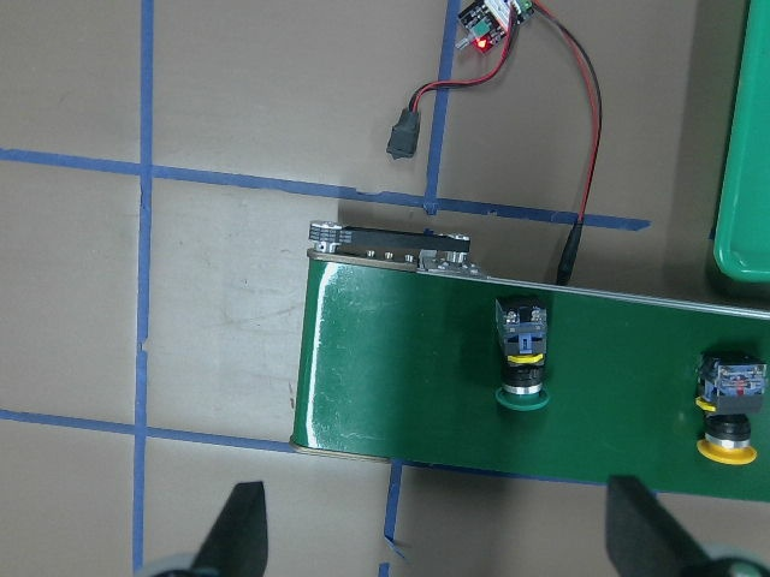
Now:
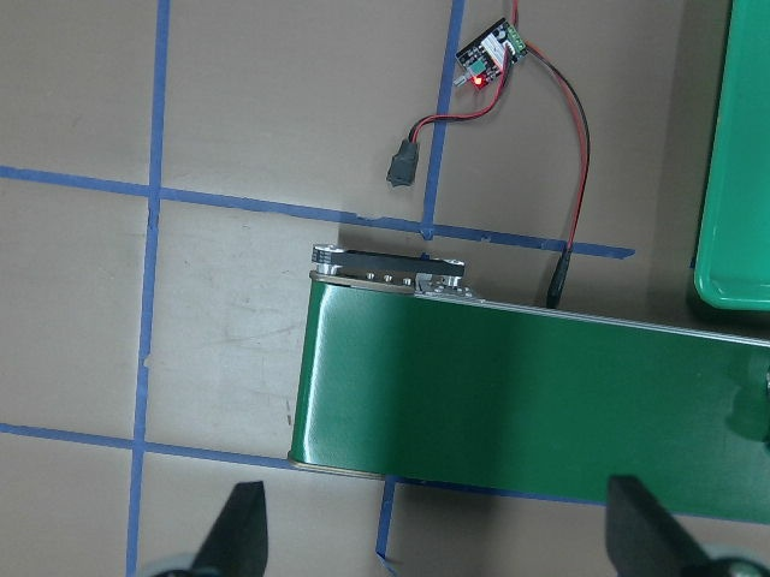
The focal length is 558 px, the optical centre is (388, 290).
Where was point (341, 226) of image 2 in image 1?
[340, 202]
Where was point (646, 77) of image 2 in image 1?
[662, 35]
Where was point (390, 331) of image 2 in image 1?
[392, 310]
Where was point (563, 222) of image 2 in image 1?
[574, 194]
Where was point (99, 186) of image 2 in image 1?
[89, 166]
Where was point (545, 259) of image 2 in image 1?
[555, 232]
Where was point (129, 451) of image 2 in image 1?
[131, 436]
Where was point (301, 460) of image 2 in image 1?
[304, 445]
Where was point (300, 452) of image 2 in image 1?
[302, 437]
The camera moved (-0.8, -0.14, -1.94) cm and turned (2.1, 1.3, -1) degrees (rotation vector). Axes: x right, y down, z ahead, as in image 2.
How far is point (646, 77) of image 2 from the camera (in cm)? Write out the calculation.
Same point in image 1: (662, 35)
Lens distortion: small
With the camera's turn undone = (662, 35) rotated by (-2.1, -1.3, 1) degrees = (646, 66)
Shift in y = 66 − 77 = -11 px
Pixels from centre = 66 − 290 = -224 px
Depth = (focal length × move down − pixels from centre × move ahead) ÷ shift = (558 × (-0.14) − (-224) × (-1.94)) ÷ (-11) = (-78.12 − 434.56) ÷ (-11) = -512.68 ÷ (-11) = 46.6 cm
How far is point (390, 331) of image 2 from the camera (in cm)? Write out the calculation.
Same point in image 1: (392, 310)
Lens distortion: small
With the camera's turn undone = (392, 310) rotated by (-2.1, -1.3, 1) degrees = (379, 330)
Shift in x = 379 − 390 = -11 px
Pixels from centre = 379 − 388 = -9 px
Depth = (focal length × move right − pixels from centre × move ahead) ÷ shift = (558 × (-0.8) − (-9) × (-1.94)) ÷ (-11) = (-446.4 − 17.46) ÷ (-11) = -463.86 ÷ (-11) = 42.2 cm
